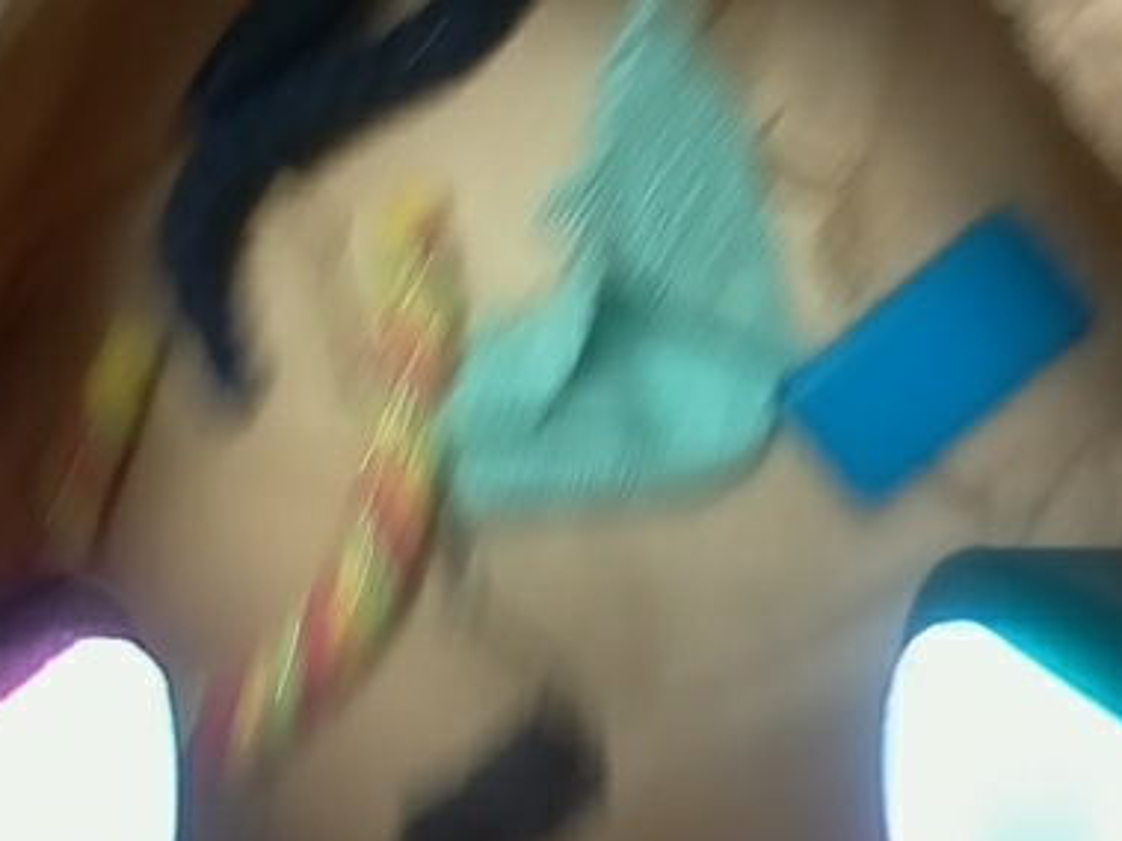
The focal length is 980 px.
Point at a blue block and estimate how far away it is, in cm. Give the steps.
Position in the image: (939, 356)
Edges: (821, 455), (1053, 258)
Apparent size = √((1053 − 821)² + (455 − 258)²) = 304 px
Real size ≈ 6.2 cm
Distance from the camera = focal length × real size / apparent size = 980 × 6.2 / 304 = 20.0 cm
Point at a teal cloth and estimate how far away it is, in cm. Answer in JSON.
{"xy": [637, 315], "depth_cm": 19.8}
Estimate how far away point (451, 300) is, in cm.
20.4
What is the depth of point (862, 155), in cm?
20.4
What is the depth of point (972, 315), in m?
0.195
